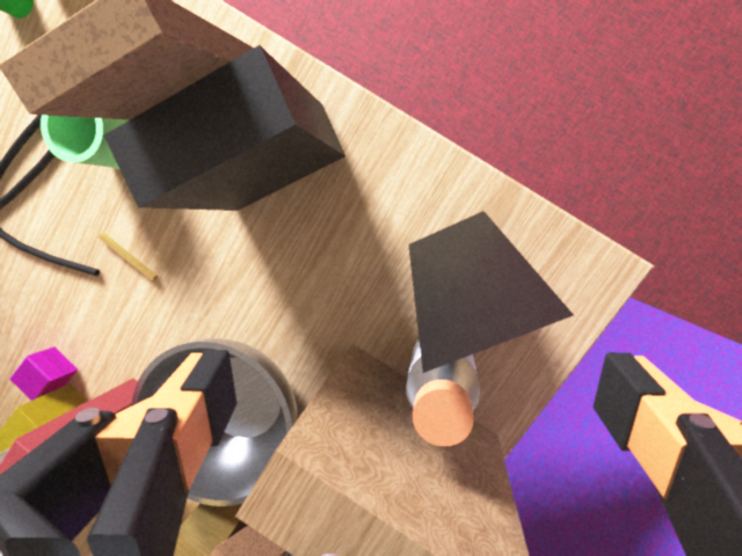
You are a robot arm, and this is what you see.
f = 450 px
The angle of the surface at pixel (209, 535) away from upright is 0 degrees.
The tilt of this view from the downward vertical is 12 degrees.
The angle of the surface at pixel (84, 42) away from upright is 79 degrees.
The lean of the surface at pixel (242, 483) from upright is 13 degrees.
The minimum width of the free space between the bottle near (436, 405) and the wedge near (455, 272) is 2 centimeters.
